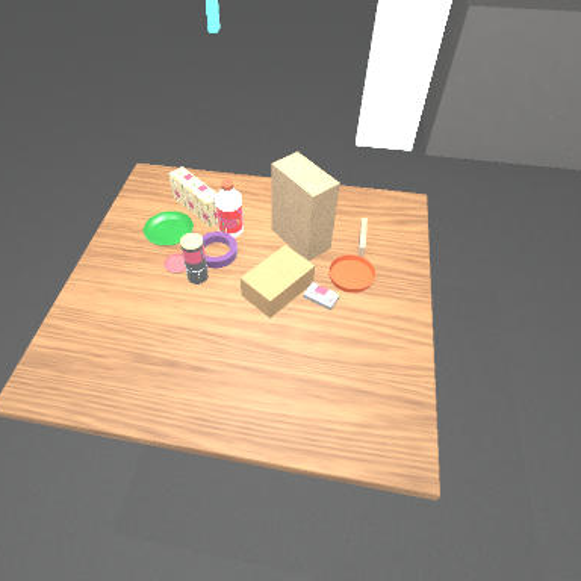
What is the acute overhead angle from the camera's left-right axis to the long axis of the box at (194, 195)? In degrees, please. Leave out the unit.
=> 46
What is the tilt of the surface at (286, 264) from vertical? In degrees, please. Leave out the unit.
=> 90
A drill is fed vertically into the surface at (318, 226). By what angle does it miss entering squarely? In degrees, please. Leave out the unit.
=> 90
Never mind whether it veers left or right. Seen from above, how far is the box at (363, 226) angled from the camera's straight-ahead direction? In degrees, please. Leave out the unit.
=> 6
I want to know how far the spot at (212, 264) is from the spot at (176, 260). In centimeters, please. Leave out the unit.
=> 10.1
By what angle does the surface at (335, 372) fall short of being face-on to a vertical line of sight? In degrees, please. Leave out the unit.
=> 0
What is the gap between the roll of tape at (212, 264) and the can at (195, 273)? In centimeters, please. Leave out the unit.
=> 1.4
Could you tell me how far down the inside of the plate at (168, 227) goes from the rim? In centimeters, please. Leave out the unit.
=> 1.5
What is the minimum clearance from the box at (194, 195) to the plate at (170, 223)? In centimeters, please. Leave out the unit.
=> 2.6
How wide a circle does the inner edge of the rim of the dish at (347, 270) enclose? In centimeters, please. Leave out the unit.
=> 11.2
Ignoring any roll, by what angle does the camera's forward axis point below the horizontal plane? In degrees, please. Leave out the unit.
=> 51
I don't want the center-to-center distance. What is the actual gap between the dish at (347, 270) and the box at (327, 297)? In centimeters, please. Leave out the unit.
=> 1.9
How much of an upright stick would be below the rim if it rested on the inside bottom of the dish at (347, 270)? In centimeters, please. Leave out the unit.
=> 1.5
